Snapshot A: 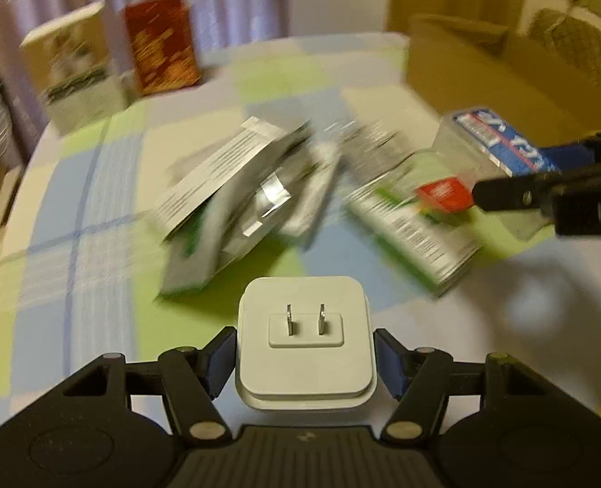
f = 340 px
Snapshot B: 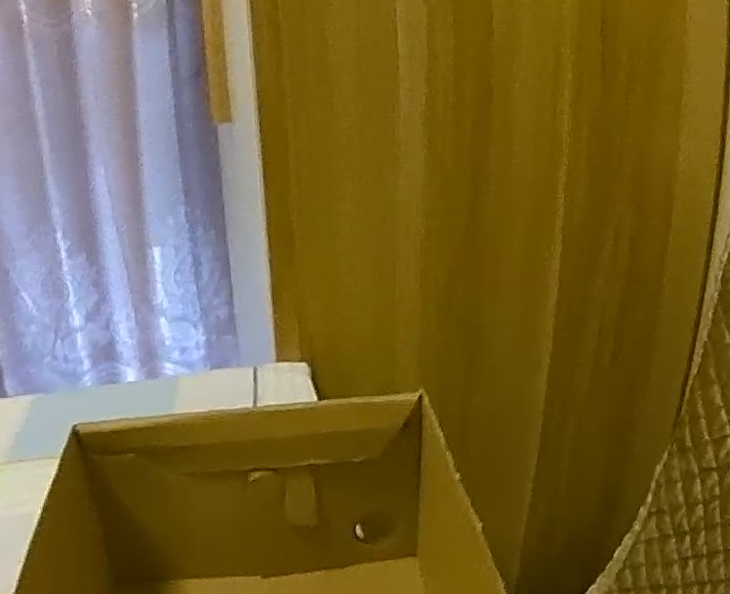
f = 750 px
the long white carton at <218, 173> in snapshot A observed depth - 25.8 cm
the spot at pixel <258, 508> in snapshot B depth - 45.3 cm
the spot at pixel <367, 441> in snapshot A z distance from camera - 5.7 cm
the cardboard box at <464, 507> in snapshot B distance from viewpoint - 34.8 cm
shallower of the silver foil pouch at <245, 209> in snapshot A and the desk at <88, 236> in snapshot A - The silver foil pouch
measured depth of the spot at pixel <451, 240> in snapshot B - 75.0 cm
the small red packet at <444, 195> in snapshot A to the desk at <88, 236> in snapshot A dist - 36.4 cm
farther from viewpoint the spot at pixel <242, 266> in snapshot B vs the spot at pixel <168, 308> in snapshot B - The spot at pixel <168, 308> in snapshot B
